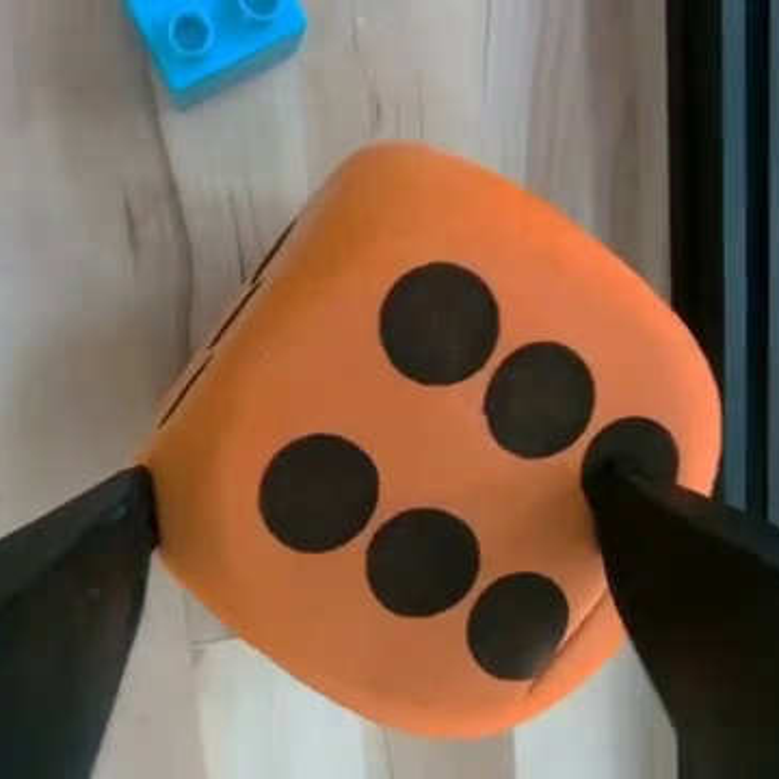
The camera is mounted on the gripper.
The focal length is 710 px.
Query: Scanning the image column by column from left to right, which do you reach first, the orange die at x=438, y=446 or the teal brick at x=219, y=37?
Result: the teal brick
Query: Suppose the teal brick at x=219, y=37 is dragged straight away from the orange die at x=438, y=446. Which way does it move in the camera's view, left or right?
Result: left
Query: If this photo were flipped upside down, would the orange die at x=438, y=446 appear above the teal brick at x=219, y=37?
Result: yes
